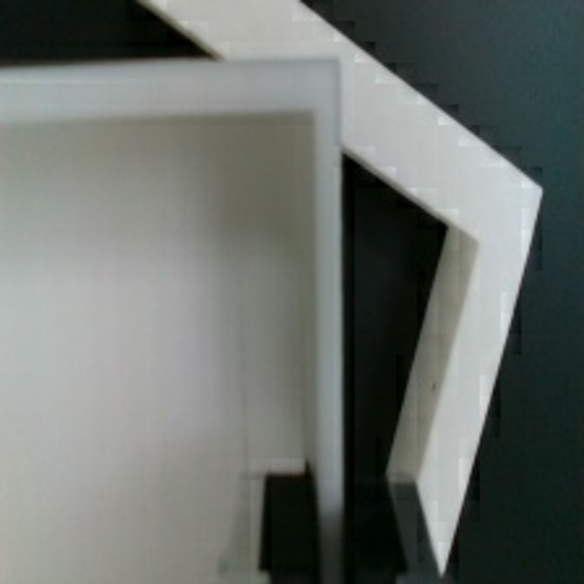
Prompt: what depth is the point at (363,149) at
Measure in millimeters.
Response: 158

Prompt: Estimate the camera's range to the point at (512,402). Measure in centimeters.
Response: 20.1

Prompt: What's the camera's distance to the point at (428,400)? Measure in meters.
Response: 0.176

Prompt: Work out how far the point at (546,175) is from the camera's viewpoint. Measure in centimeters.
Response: 19.0

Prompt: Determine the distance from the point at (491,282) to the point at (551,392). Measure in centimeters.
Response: 6.7

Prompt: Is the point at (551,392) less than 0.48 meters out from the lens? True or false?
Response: True

